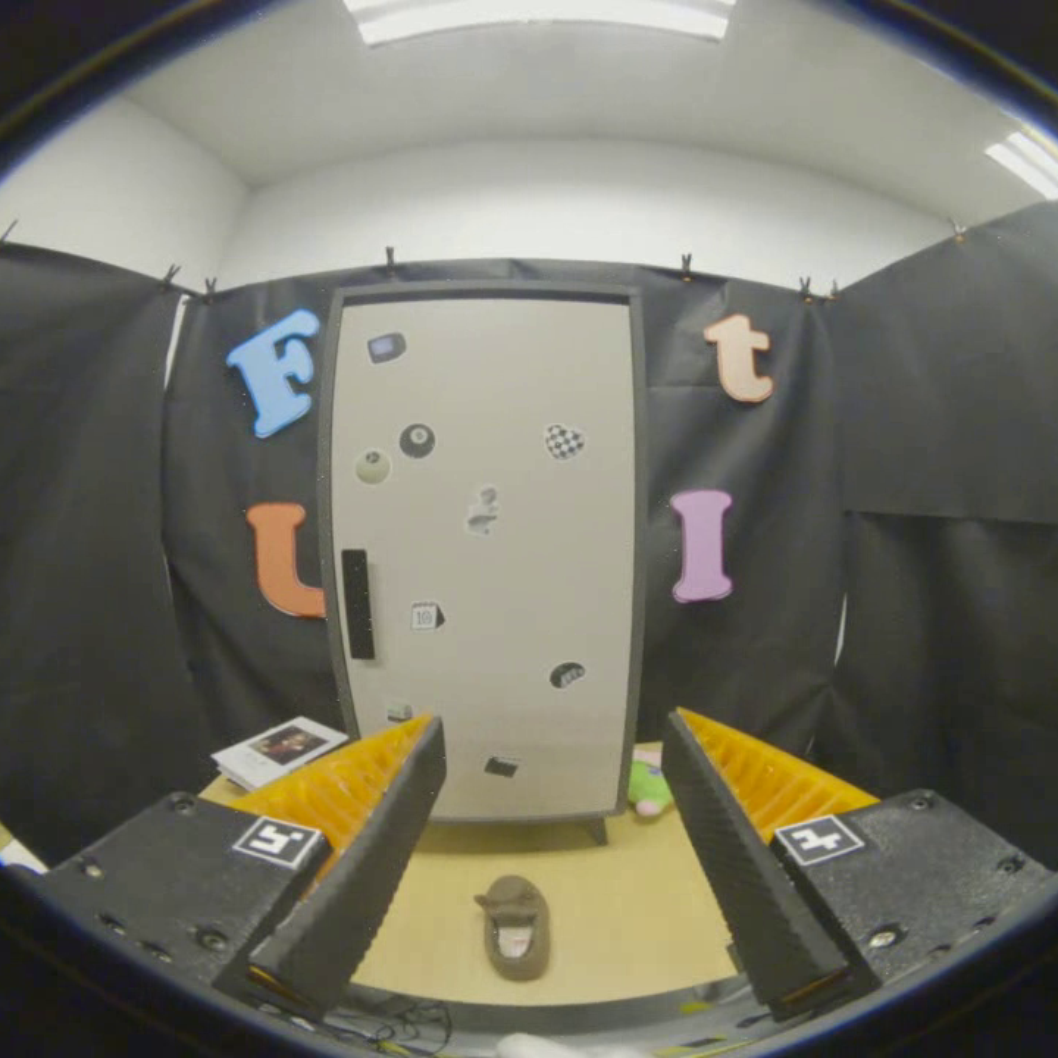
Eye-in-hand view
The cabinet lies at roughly five hundred fifty-five millimetres from the camera.
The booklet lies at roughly seven hundred sixty millimetres from the camera.
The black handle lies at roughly five hundred forty-seven millimetres from the camera.
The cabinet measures three hundred eighty-seven millimetres across.
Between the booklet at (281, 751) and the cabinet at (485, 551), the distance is six hundred sixty-five millimetres.
